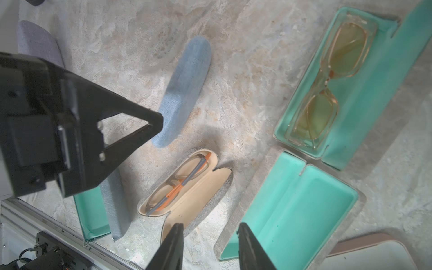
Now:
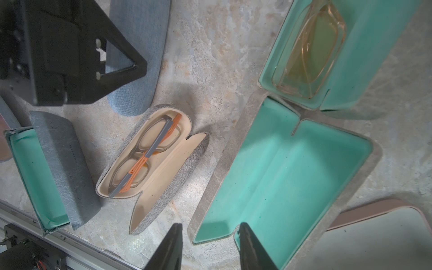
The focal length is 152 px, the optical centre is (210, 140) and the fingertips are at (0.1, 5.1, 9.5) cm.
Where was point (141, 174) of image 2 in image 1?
[173, 198]
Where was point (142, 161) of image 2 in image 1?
[178, 188]
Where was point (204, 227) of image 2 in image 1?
[228, 246]
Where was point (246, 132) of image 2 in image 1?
[266, 176]
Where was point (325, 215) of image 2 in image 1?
[325, 243]
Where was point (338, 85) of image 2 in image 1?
[335, 143]
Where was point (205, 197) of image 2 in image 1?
[231, 222]
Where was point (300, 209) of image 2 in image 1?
[307, 237]
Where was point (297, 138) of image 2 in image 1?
[304, 178]
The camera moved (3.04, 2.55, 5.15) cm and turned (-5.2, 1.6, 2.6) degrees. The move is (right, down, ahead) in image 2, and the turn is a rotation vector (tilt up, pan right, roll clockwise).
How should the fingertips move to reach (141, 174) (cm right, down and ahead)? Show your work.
Same point in image 1: (173, 198)
Lens distortion: small
With the camera's turn undone = (173, 198) rotated by (5.2, -1.6, -2.6) degrees = (172, 185)
Parallax in x = 172 − 141 = 31 px
Pixels from centre = 172 − 210 = -38 px
Depth = (focal length × move right − pixels from centre × move ahead) ÷ parallax = (152 × 3.04 − (-38) × 5.15) ÷ 31 = (462.08 − (-195.7)) ÷ 31 = 657.78 ÷ 31 = 21.2 cm
Right of the camera ≈ -9.7 cm
Down from the camera ≈ 4.5 cm
From the fingertips = (right, down, depth) − fingertips = (-9.7, 4.5, 21.2) − (0.1, 5.1, 9.5) = (-9.8, -0.6, 11.7) cm
Between the fingers? no
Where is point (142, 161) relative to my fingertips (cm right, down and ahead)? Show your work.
Same point in image 1: (178, 188)
Lens distortion: small
With the camera's turn undone = (178, 188) rotated by (5.2, -1.6, -2.6) degrees = (176, 175)
Parallax in x = 176 − 142 = 34 px
Pixels from centre = 176 − 210 = -34 px
Depth = (focal length × move right − pixels from centre × move ahead) ÷ parallax = (152 × 3.04 − (-34) × 5.15) ÷ 34 = (462.08 − (-175.1)) ÷ 34 = 637.18 ÷ 34 = 18.7 cm
Right of the camera ≈ -8.4 cm
Down from the camera ≈ 2.4 cm
From the fingertips = (right, down, depth) − fingertips = (-8.4, 2.4, 18.7) − (0.1, 5.1, 9.5) = (-8.5, -2.7, 9.2) cm
Between the fingers? no
